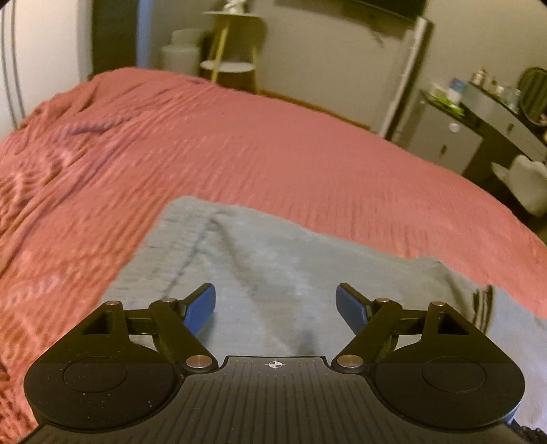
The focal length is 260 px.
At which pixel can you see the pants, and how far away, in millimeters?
(273, 273), 238 millimeters

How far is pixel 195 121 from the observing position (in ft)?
1.490

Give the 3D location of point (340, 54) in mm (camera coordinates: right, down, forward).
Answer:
(462, -1239, 1463)

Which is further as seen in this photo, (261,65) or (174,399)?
(261,65)

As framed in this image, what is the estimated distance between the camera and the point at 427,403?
0.130 feet

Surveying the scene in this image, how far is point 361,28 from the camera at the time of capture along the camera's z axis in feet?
4.163

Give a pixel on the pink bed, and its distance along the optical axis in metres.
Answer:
(273, 154), 0.419 metres

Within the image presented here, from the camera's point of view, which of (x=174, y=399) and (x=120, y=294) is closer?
(x=174, y=399)

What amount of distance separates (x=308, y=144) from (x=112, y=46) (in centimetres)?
293.7

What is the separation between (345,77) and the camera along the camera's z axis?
156.7 centimetres

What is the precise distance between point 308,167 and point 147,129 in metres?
0.304

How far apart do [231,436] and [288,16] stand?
2086 millimetres

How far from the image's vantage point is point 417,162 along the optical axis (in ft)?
1.652

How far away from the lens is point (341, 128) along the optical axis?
20.89 inches

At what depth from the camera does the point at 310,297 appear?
0.231 m

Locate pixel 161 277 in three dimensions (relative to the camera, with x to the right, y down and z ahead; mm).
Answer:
(-98, 44, 202)

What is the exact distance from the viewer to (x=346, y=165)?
1.424ft

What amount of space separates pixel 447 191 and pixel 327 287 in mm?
388

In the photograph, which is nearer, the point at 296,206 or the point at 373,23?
the point at 296,206
